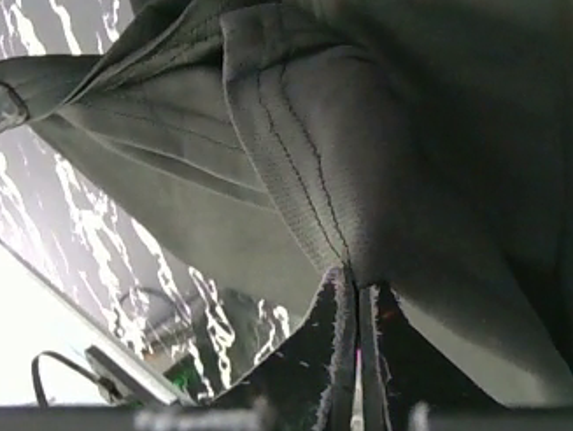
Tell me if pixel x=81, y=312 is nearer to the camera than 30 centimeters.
Nope
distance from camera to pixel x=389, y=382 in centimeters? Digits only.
8.2
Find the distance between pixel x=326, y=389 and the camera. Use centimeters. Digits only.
8.2
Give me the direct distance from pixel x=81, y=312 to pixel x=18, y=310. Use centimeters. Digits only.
23.6
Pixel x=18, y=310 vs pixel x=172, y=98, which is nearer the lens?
pixel x=172, y=98
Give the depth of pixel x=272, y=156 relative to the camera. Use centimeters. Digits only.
18.6
